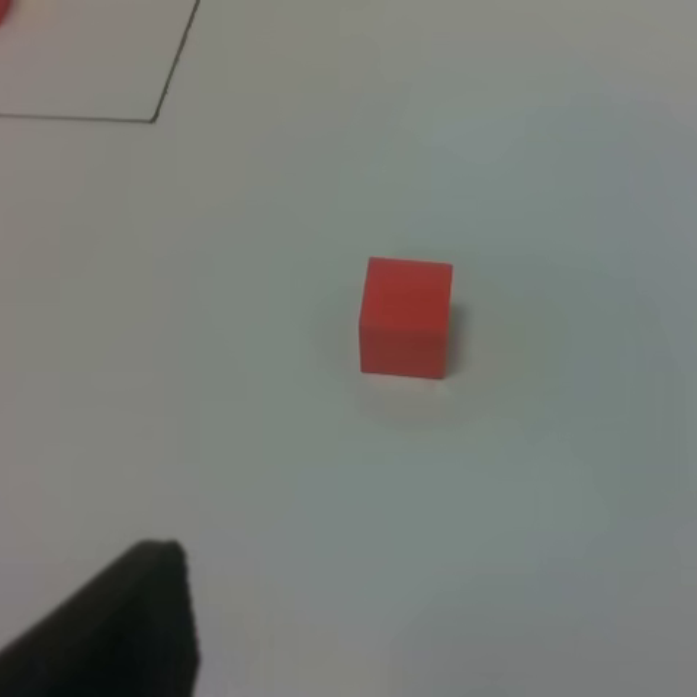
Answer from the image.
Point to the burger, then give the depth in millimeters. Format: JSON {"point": null, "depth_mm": null}
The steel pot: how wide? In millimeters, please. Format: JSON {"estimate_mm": null}
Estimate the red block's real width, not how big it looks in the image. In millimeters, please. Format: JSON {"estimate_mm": 40}
